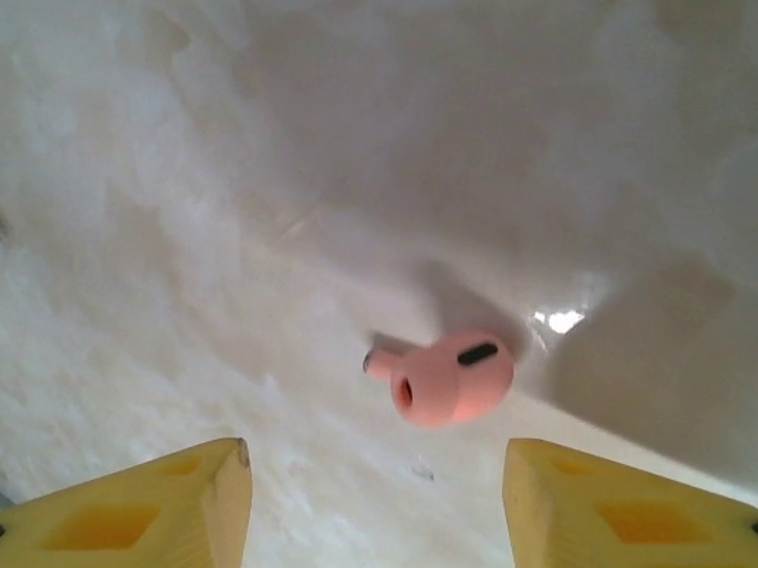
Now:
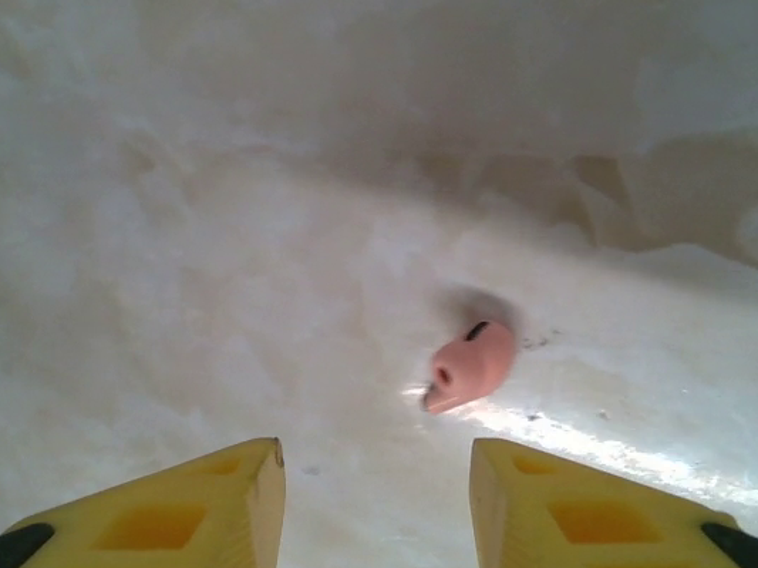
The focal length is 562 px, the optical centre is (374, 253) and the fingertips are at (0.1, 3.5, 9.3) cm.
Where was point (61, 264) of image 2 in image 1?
[91, 180]
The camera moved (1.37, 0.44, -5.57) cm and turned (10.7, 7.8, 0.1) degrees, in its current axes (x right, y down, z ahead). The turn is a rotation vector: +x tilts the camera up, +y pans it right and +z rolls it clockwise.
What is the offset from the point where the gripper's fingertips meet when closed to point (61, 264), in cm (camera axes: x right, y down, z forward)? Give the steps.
Match in image 1: (91, 180)
Lens distortion: small
Without the rotation = (91, 180) rotated by (-10.7, -7.8, -0.1) degrees = (-10, 284)
Shift in x = -10 - 61 = -71 px
Pixels from centre = -10 - 374 = -384 px
Depth = (focal length * move right - pixels from centre * move ahead) / shift = (562 * 1.37 - (-384) * (-5.57)) / (-71) = (769.94 - 2138.88) / (-71) = -1368.94 / (-71) = 19.3 cm
Right of the camera: about -10.9 cm
Down from the camera: about 0.4 cm
Offset = (right, down, depth) - fingertips = (-10.9, 0.4, 19.3) - (0.1, 3.5, 9.3) = (-11.0, -3.1, 10.0) cm
Between the fingers? no
